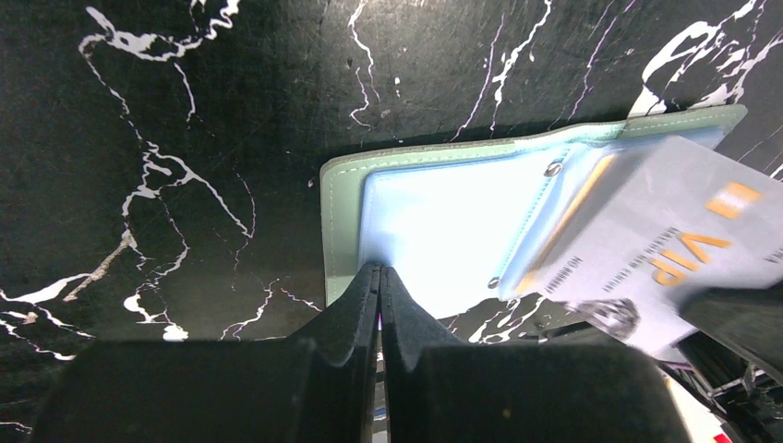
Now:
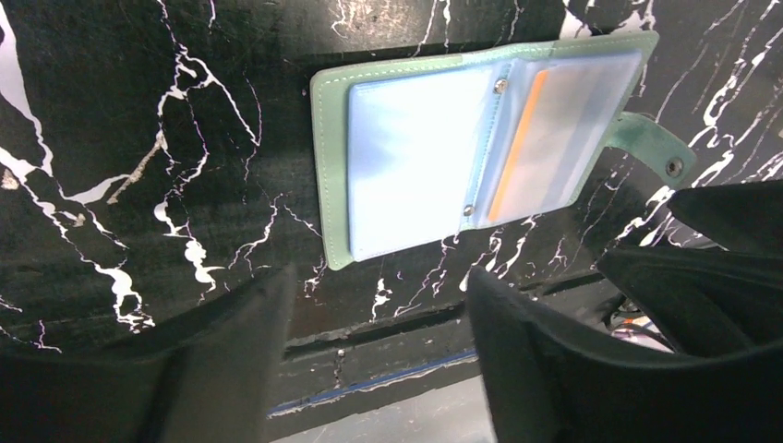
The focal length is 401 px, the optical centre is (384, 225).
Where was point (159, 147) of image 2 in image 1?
[126, 245]
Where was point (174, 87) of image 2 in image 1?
[142, 186]
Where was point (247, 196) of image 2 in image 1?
[237, 283]
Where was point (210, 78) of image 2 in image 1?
[190, 176]
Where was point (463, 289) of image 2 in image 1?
[472, 341]
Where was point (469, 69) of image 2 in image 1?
[519, 156]
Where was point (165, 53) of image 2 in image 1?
[129, 151]
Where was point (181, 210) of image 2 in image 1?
[157, 301]
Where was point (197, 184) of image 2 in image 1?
[175, 276]
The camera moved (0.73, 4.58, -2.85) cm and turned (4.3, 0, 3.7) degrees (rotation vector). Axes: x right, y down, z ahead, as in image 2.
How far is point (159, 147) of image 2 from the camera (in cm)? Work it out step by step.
Match in image 1: (126, 245)
Lens distortion: small
With the camera's turn undone = (126, 245) rotated by (-4.3, 0, -3.7) degrees = (127, 292)
Shift in y = 292 - 147 = 145 px
Pixels from centre = 292 - 225 = 67 px
Depth = (focal length · move down - pixels from centre · move ahead) / shift = (401 · 4.58 - 67 · (-2.85)) / 145 = (1836.58 - (-190.95)) / 145 = 2027.53 / 145 = 14.0 cm
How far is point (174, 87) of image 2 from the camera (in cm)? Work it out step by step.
Match in image 1: (142, 186)
Lens distortion: small
With the camera's turn undone = (142, 186) rotated by (-4.3, 0, -3.7) degrees = (142, 232)
Shift in y = 232 - 87 = 145 px
Pixels from centre = 232 - 225 = 7 px
Depth = (focal length · move down - pixels from centre · move ahead) / shift = (401 · 4.58 - 7 · (-2.85)) / 145 = (1836.58 - (-19.95)) / 145 = 1856.53 / 145 = 12.8 cm
